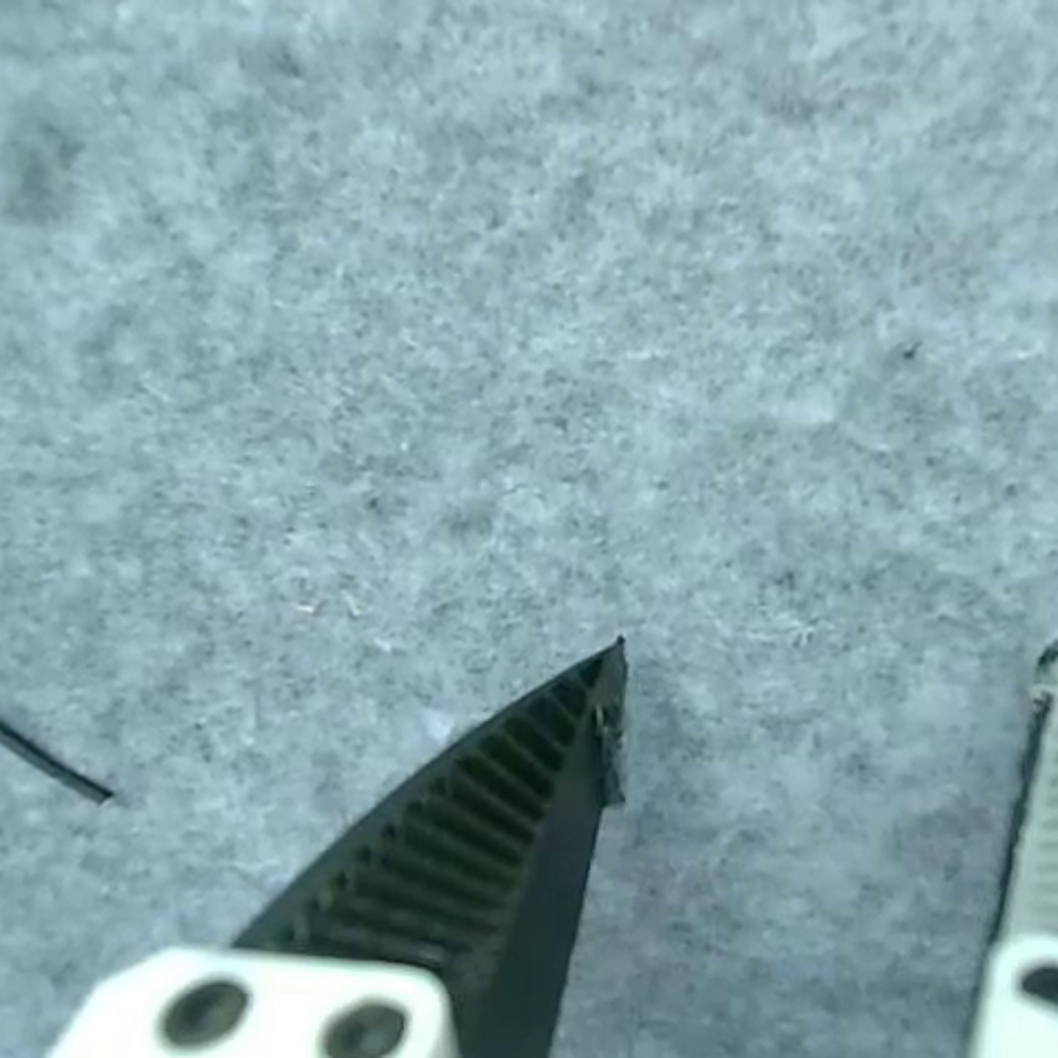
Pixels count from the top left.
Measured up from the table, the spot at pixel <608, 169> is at 0.0 cm.
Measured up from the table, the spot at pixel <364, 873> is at 4.3 cm.
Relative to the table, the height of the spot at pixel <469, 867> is 3.9 cm.
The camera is 12.1 cm above the table.
